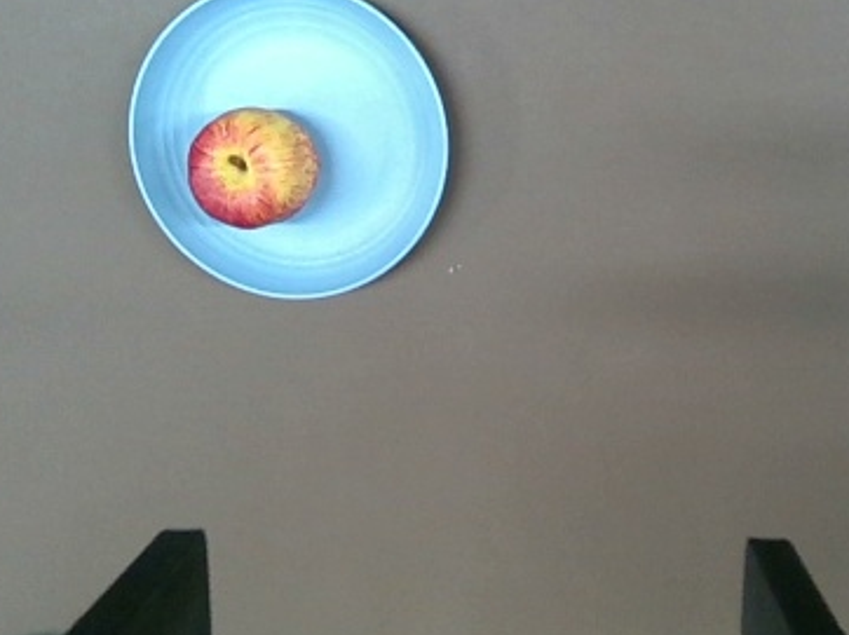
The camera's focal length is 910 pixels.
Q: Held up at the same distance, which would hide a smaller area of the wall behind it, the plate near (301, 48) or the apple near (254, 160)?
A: The apple
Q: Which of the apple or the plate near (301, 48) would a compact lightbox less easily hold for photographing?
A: The plate
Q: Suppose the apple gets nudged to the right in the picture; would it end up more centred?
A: Yes
